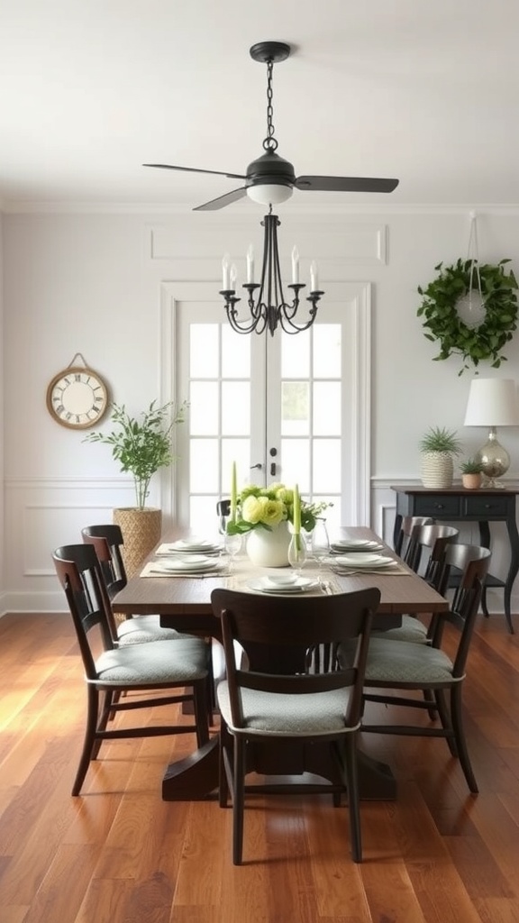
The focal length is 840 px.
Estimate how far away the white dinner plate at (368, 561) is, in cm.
339.1
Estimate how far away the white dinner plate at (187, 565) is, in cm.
331.2
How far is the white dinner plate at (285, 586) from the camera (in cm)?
287.5
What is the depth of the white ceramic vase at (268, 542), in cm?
339.3
